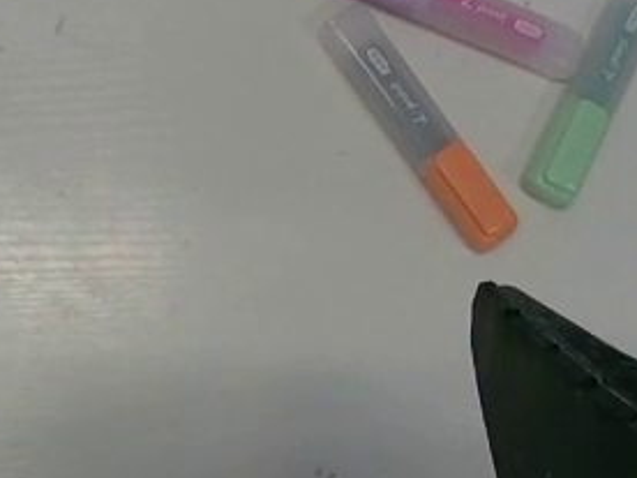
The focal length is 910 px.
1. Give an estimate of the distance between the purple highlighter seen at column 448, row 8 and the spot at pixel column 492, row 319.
0.268 m
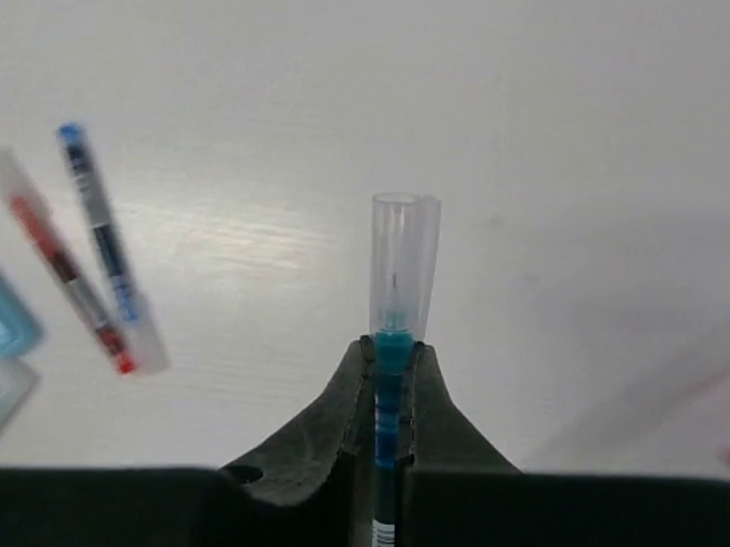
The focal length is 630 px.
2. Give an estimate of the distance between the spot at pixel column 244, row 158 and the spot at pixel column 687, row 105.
0.242 m
